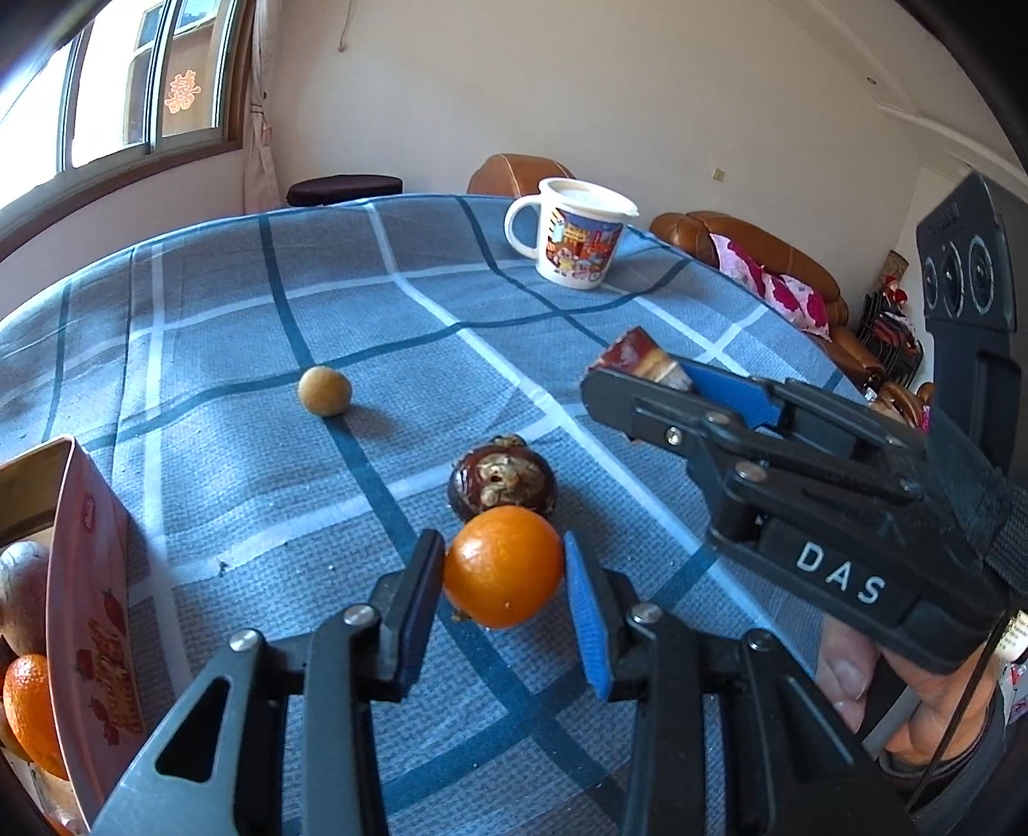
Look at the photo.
The estimated depth of the small tan round fruit seen at x=322, y=390 from the camera is 17.6 centimeters.
As the crow flies, the orange seen at x=505, y=561 to the small tan round fruit seen at x=322, y=390 is 12.6 centimeters.
Out of the white printed mug and the orange seen at x=505, y=561, the one further from the camera is the white printed mug.
Edge to edge, the orange seen at x=505, y=561 spans 3.4 centimeters.
